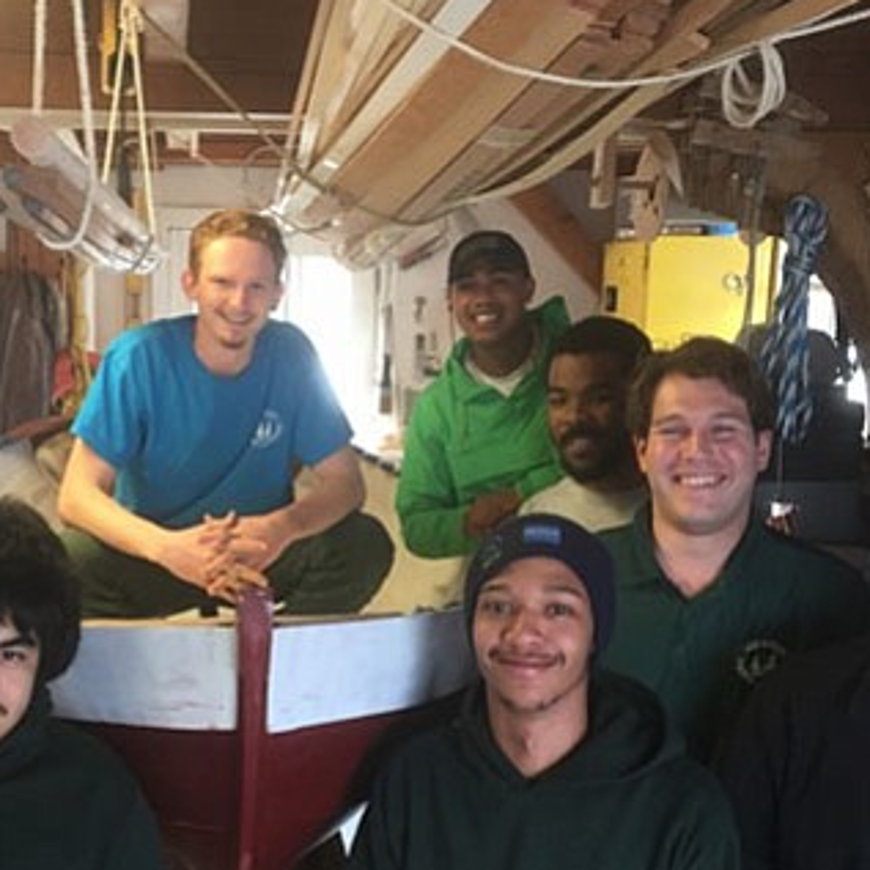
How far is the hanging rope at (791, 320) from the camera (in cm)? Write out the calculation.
Opposite edges: (803, 194), (782, 442)
Actual size: about 34.3 cm
Size in pixels = sqrt((803 - 782)^2 + (442 - 194)^2) = 249 px
Focal length: about 1330 px
Distance from the camera = focal length * actual size / size in pixels = 1330 * 34.3 / 249 = 183.2 cm
